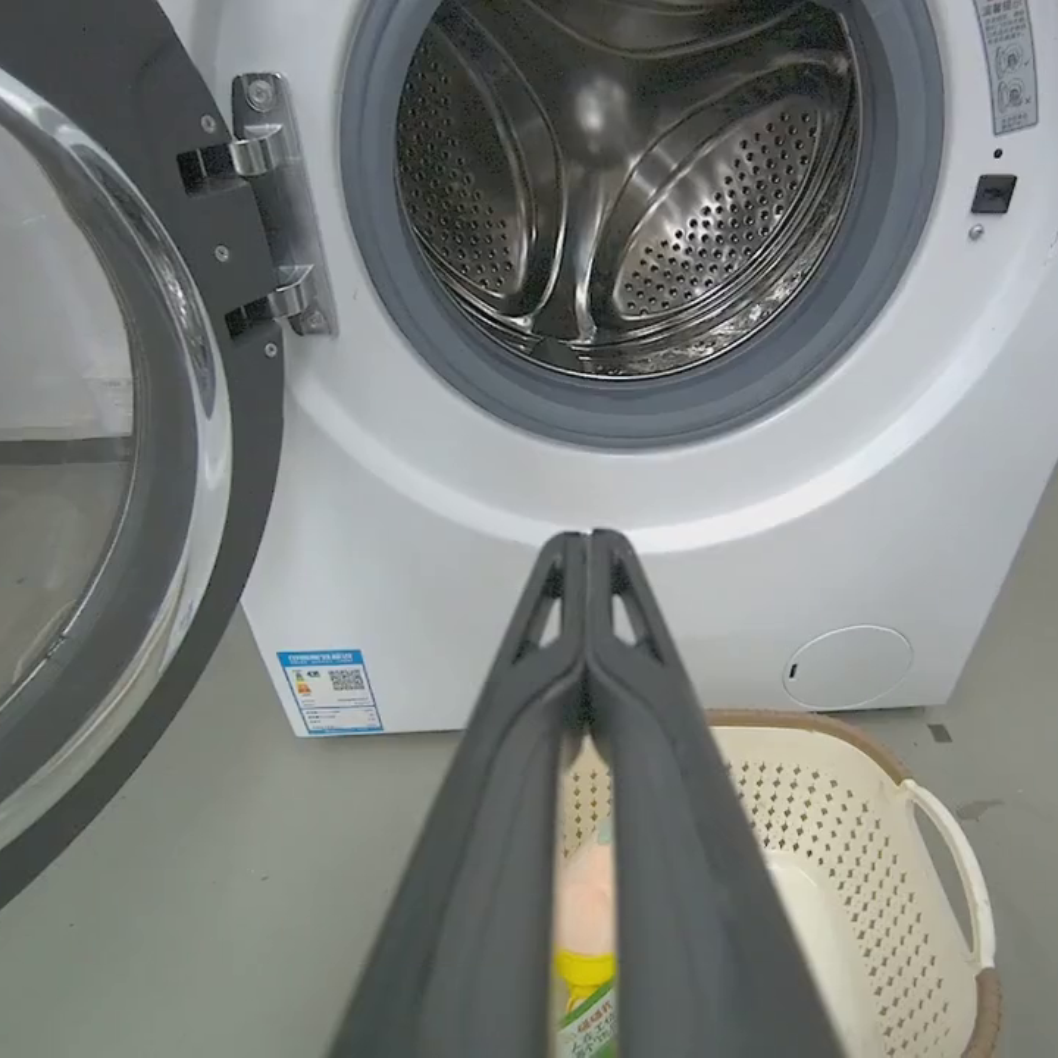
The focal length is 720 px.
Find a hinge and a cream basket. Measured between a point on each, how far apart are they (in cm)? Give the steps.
Hinge: at (266, 149), depth ≈ 36.3 cm
Cream basket: at (828, 791), depth ≈ 52.3 cm
Difference across the image ≈ 51.8 cm
Depth difference = 52.3 - 36.3 = 16.0 cm
Total distance = sqrt(difference across the image^2 + depth difference^2) = sqrt(51.8^2 + 16.0^2) = 54.2 cm
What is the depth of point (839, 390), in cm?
48.1
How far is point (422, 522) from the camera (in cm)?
50.4
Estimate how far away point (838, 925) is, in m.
0.524
